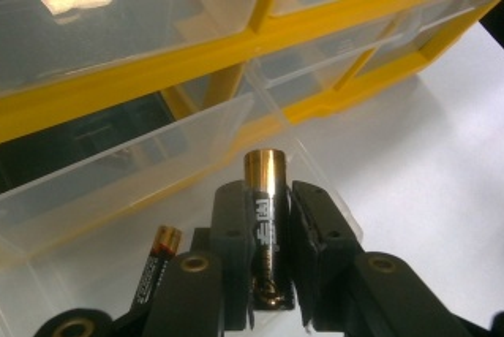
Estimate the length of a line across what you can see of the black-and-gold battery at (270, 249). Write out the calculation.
True size ≈ 4.2 cm
Endpoints: (264, 149), (274, 308)
Apparent size = √((274 - 264)² + (308 - 149)²) = 159 px
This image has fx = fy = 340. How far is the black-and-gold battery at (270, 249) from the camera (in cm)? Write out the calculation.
Distance from the camera = focal length × true size / apparent size = 340 × 4.2 / 159 = 9.0 cm
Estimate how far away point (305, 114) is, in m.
0.258
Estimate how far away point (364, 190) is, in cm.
27.4
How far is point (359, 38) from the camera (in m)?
0.181
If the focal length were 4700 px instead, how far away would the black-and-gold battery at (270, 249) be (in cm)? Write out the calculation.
Distance from the camera = focal length × true size / apparent size = 4700 × 4.2 / 159 = 124.2 cm
